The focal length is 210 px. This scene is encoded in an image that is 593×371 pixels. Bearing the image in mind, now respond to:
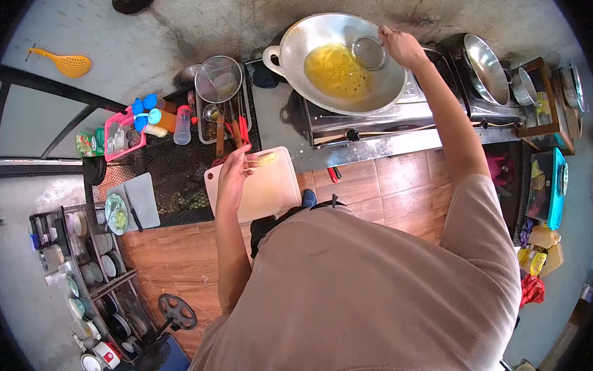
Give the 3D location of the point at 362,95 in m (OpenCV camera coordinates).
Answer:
(0.211, -0.284, 0.589)

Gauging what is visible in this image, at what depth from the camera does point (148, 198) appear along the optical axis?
752 mm

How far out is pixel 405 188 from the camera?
1473 mm

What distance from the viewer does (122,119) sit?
27.92 inches

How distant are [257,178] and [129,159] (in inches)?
27.47

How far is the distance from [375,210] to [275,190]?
39.81 inches

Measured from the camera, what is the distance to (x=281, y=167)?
2.428 ft

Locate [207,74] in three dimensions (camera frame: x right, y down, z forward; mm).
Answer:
(-351, -440, 683)

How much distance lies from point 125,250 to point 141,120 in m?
1.71

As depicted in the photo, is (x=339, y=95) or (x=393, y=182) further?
(x=393, y=182)

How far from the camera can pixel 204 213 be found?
774 mm

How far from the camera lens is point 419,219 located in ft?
4.70

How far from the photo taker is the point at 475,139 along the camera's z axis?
26.6cm

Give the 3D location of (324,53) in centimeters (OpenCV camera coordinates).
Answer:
(9.5, -43.6, 58.0)

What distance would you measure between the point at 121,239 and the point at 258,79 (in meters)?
2.02

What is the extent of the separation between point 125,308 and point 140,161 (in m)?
1.89

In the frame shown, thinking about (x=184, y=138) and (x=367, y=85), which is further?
(x=184, y=138)

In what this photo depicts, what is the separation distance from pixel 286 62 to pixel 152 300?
94.14 inches

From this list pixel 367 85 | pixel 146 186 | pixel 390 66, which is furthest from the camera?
pixel 146 186

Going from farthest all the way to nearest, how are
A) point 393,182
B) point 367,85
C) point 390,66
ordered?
point 393,182
point 367,85
point 390,66

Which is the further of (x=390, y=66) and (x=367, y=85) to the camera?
(x=367, y=85)

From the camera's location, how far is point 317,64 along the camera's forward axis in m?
0.59

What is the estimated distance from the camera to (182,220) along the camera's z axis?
2.479 ft
